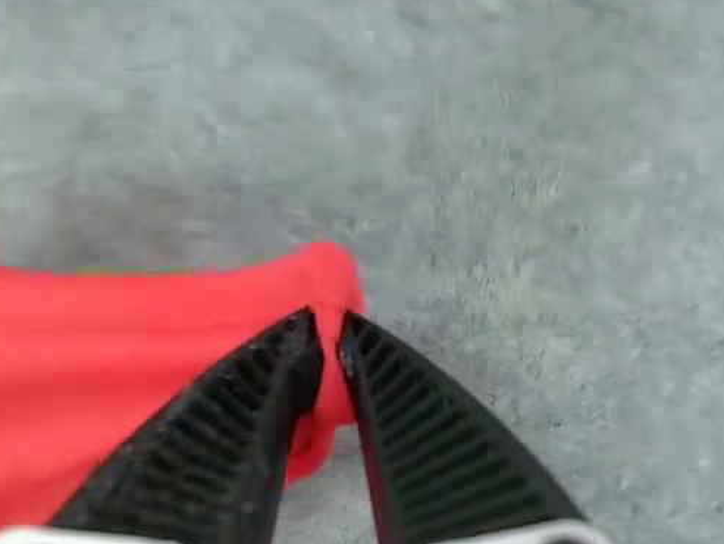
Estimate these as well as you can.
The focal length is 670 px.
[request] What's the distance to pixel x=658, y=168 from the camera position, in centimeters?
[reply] 23.5 cm.
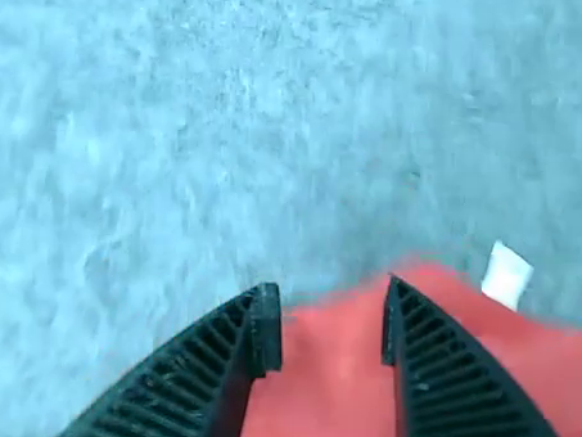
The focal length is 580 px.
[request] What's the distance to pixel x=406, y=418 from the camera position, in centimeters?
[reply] 8.9 cm.
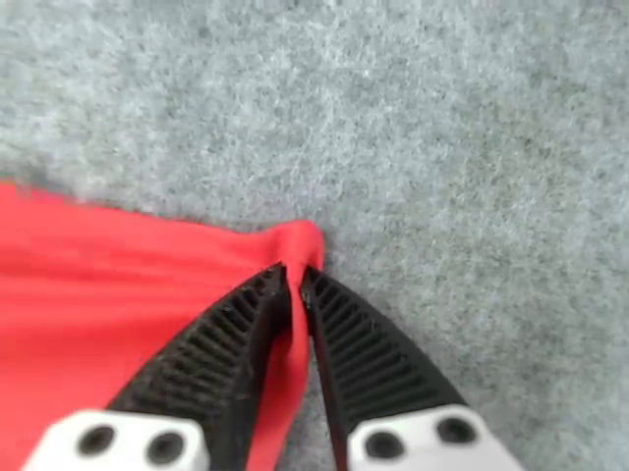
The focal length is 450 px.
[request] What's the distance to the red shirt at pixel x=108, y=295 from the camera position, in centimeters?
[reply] 12.0 cm.
